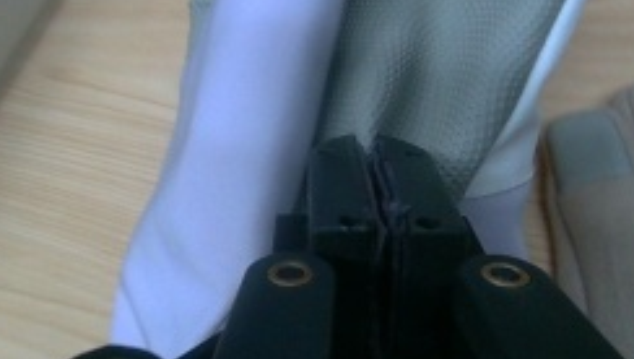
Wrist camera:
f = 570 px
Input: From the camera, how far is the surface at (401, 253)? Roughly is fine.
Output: Roughly 0.08 metres from the viewpoint.
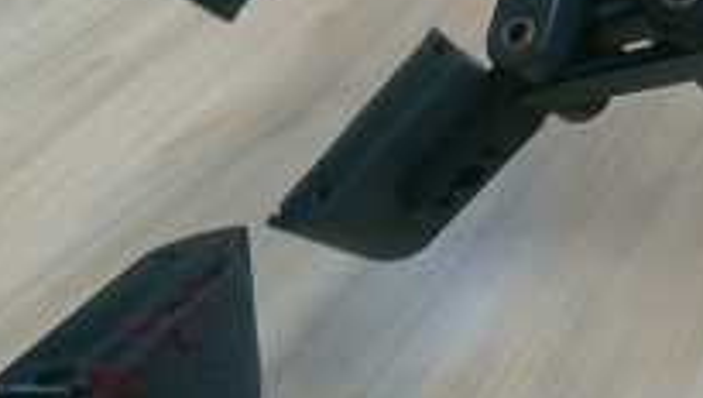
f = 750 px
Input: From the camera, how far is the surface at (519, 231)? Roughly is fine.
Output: Roughly 0.26 metres from the viewpoint.
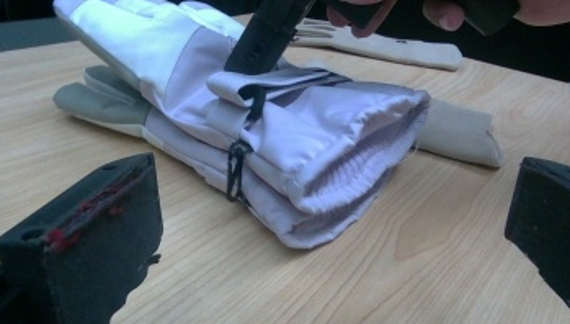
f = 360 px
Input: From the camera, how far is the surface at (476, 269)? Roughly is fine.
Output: Roughly 0.16 metres from the viewpoint.
